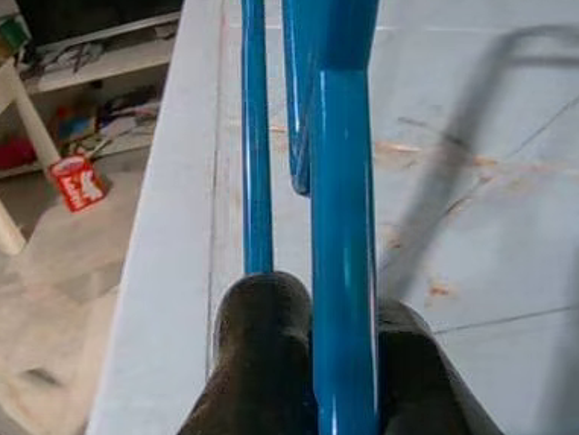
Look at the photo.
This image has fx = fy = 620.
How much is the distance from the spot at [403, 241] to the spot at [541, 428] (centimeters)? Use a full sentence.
The actual distance between the spot at [403, 241] and the spot at [541, 428] is close to 7.1 cm.

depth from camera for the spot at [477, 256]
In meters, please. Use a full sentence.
The spot at [477, 256] appears at a camera distance of 0.164 m.

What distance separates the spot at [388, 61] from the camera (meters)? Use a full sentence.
The range from the camera to the spot at [388, 61] is 0.281 m.

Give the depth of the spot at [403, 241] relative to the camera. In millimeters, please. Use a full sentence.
The spot at [403, 241] sits 176 mm from the camera.

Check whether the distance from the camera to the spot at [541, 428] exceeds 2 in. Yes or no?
yes

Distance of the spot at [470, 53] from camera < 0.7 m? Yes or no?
yes

